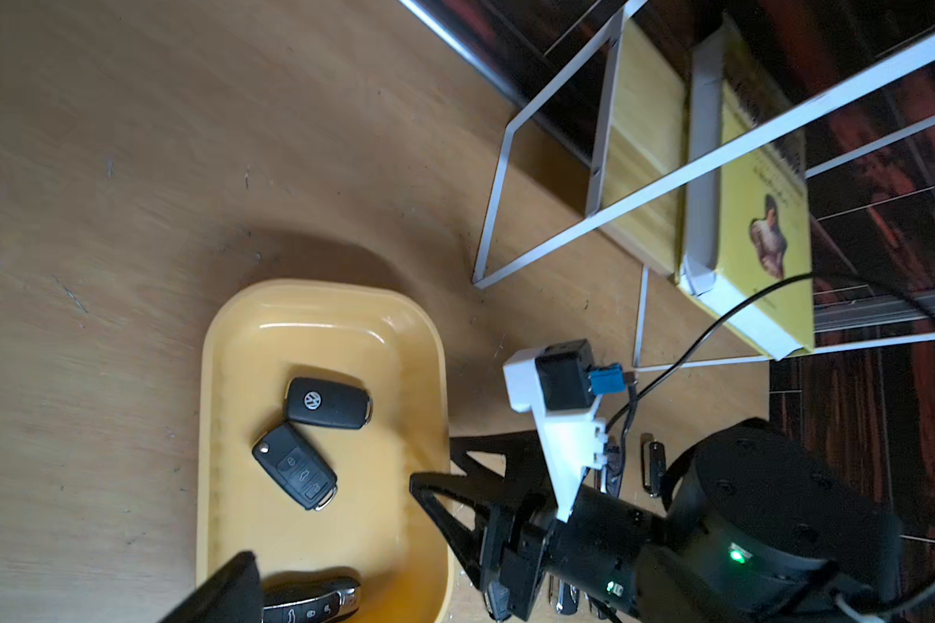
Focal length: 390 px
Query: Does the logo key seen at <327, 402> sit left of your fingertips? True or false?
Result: True
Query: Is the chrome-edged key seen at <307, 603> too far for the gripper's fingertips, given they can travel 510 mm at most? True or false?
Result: False
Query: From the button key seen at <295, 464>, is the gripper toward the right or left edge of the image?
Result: Right
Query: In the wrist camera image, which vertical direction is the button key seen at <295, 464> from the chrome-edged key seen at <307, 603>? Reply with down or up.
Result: Up
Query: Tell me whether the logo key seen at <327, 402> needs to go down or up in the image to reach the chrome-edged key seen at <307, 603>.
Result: Down
